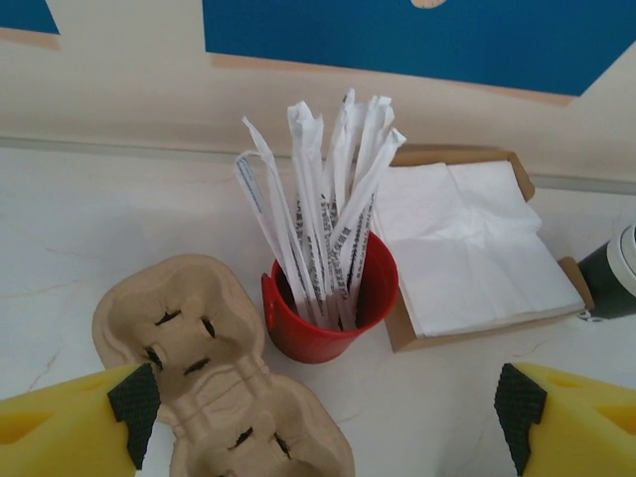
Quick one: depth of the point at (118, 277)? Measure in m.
~0.38 m
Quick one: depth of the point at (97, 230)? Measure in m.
~0.40 m
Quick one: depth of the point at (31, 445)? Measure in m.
~0.06 m
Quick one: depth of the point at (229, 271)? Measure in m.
~0.30 m
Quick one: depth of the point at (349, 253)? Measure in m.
~0.32 m
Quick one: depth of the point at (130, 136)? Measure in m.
~0.45 m
